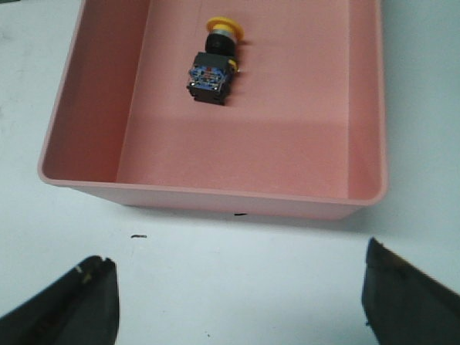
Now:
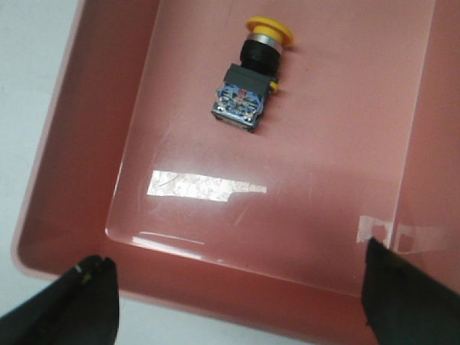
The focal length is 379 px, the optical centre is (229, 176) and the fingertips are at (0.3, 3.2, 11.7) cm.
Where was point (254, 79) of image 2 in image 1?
[216, 59]
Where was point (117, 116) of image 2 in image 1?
[117, 103]
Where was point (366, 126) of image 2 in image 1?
[313, 88]
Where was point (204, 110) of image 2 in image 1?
[185, 95]
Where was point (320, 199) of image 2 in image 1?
[285, 145]
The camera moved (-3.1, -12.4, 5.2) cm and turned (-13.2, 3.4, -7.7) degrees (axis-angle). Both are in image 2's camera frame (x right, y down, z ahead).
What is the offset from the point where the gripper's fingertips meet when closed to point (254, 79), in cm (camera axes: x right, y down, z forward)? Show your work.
Same point in image 1: (216, 59)
Lens distortion: small
Without the rotation = (216, 59) rotated by (13.2, -3.4, 7.7) degrees = (215, -49)
Shift in y = -49 - 79 = -128 px
Pixels from centre = -49 - 176 = -225 px
Depth = (focal length * move down - pixels from centre * move ahead) / shift = (379 * (-12.4) - (-225) * 5.2) / (-128) = (-4699.6 - (-1170)) / (-128) = -3529.6 / (-128) = 27.6 cm
Right of the camera = (x - centre x) * depth / focal length = (254 - 229) * 27.6 / 379 = 1.8 cm
Down from the camera = (y - centre y) * depth / focal length = (79 - 176) * 27.6 / 379 = -7.1 cm
Offset = (right, down, depth) - fingertips = (1.8, -7.1, 27.6) - (0.3, 3.2, 11.7) = (1.5, -10.3, 15.9) cm
Between the fingers? no
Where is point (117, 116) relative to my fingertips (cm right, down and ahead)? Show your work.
Same point in image 1: (117, 103)
Lens distortion: small
Without the rotation = (117, 103) rotated by (13.2, -3.4, 7.7) degrees = (100, -14)
Shift in y = -14 - 116 = -130 px
Pixels from centre = -14 - 176 = -190 px
Depth = (focal length * move down - pixels from centre * move ahead) / shift = (379 * (-12.4) - (-190) * 5.2) / (-130) = (-4699.6 - (-988)) / (-130) = -3711.6 / (-130) = 28.6 cm
Right of the camera = (x - centre x) * depth / focal length = (117 - 229) * 28.6 / 379 = -8.5 cm
Down from the camera = (y - centre y) * depth / focal length = (116 - 176) * 28.6 / 379 = -4.5 cm
Offset = (right, down, depth) - fingertips = (-8.5, -4.5, 28.6) - (0.3, 3.2, 11.7) = (-8.8, -7.7, 16.9) cm
Between the fingers? no
